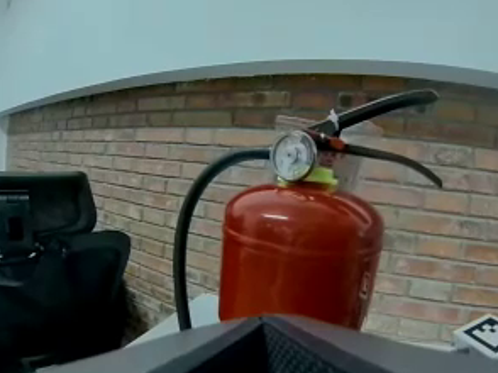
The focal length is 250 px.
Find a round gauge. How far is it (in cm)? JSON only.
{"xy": [292, 156], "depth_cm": 18.2}
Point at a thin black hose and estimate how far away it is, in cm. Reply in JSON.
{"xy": [239, 156], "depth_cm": 23.5}
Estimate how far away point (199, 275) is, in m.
0.832
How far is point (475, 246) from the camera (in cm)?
53.3
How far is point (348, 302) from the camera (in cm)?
15.7
